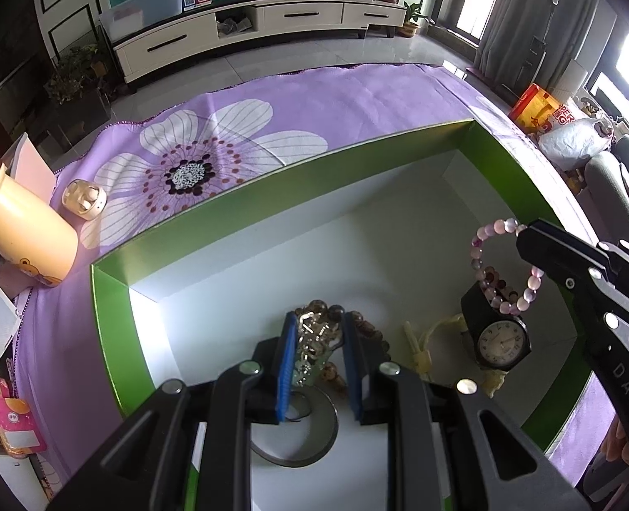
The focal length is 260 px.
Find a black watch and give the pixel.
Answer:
(499, 342)

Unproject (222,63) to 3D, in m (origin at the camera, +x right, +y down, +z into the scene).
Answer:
(-0.547, -1.130, 1.126)

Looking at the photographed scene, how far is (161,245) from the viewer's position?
4.44 inches

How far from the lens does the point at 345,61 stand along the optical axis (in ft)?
3.921

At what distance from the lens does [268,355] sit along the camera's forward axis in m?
0.091

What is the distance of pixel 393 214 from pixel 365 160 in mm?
67

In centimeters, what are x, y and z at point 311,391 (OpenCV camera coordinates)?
(-0.2, 8.3, 14.0)

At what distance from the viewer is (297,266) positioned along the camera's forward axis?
0.174 meters

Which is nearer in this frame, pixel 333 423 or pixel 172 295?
pixel 333 423

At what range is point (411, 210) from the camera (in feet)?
0.651

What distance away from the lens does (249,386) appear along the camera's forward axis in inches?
2.85

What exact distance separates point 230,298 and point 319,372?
0.243 ft

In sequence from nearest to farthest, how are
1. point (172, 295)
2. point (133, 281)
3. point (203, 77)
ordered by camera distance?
1. point (133, 281)
2. point (172, 295)
3. point (203, 77)

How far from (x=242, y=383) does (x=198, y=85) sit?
1456 millimetres

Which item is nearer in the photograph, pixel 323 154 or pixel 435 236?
pixel 323 154

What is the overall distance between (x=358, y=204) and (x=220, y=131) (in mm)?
167

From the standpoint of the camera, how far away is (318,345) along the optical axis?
0.142 metres

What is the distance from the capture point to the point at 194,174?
209 mm
